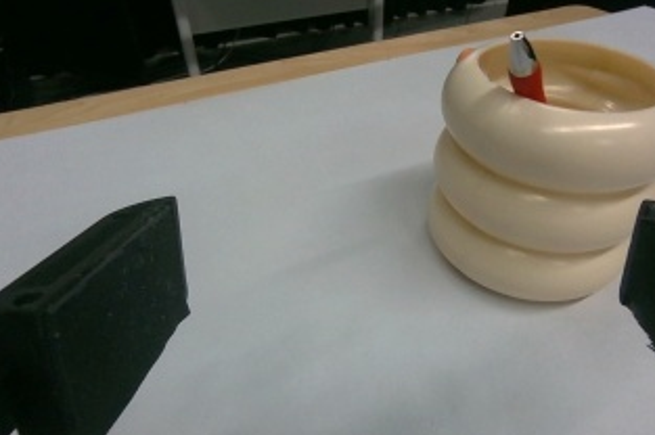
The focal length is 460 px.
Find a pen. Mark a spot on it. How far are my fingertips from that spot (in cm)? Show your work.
Where the fingertips would meet: at (398, 229), depth ≈ 11.4 cm
Pen: at (524, 70), depth ≈ 16.3 cm
Ahead = object depth − fingertip depth = 16.3 − 11.4 = 4.9 cm
Right of the fingertips ≈ 4.9 cm
Down from the fingertips ≈ -5.4 cm
Straight-line distance = √(ahead² + right² + down²) = √(4.9² + 4.9² + (-5.4)²) = 8.8 cm
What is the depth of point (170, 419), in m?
0.176
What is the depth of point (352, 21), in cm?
214.2
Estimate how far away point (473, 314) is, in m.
0.215
